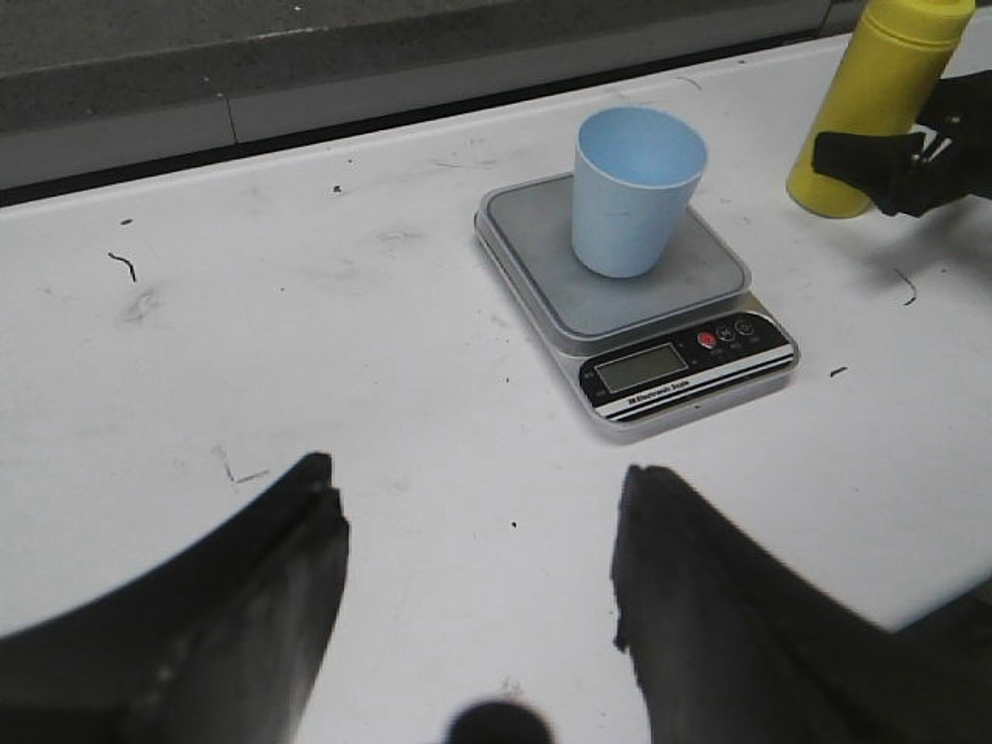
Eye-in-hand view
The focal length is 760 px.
Prompt: Give an estimate of the overall length of the cup. (Unit: centimetres)
Response: 10.1 centimeters.

Prompt: how wide the cup is (centimetres)?
Response: 6.5 centimeters.

